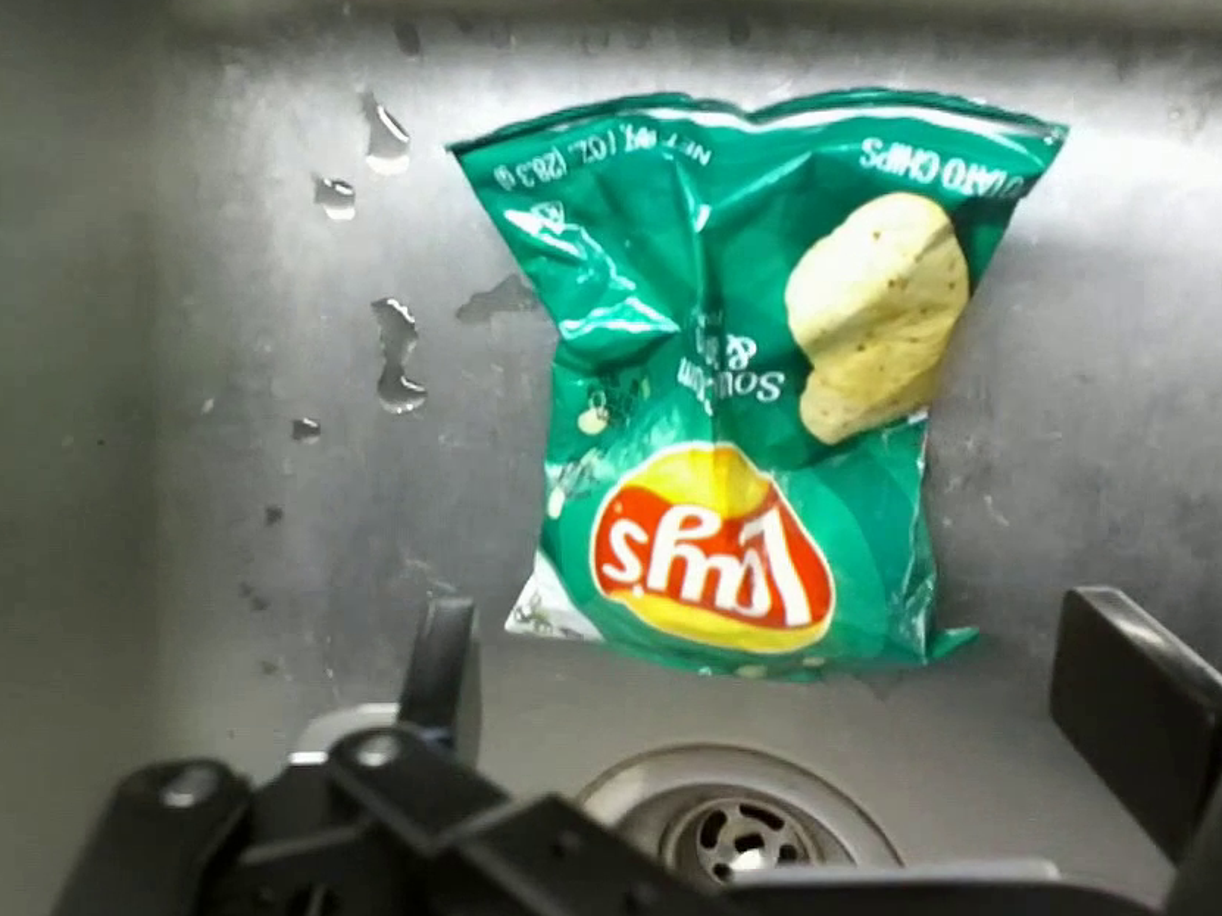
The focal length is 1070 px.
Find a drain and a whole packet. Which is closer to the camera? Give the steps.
Drain: pixel (740, 822), depth ≈ 31.9 cm
Whole packet: pixel (703, 396), depth ≈ 23.4 cm
Compare the depths: 23.4 < 31.9
Answer: whole packet
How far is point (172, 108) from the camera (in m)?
0.294
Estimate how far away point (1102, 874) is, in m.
0.289
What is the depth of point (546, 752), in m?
0.329
